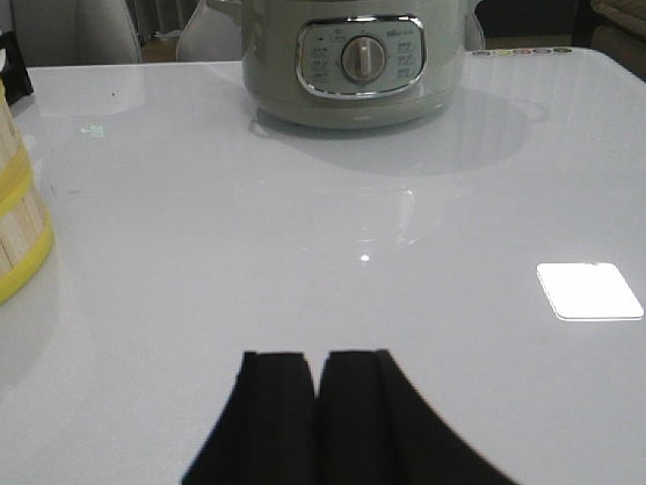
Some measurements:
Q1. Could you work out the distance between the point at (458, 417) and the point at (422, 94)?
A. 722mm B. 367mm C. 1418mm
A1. B. 367mm

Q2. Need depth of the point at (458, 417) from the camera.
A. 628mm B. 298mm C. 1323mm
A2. B. 298mm

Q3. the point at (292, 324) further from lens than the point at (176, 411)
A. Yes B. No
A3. A. Yes

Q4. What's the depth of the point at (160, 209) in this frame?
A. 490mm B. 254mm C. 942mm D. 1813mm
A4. A. 490mm

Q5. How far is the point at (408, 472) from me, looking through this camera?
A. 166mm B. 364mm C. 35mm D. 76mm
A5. D. 76mm

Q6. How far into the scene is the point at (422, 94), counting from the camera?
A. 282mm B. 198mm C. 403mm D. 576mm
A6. D. 576mm

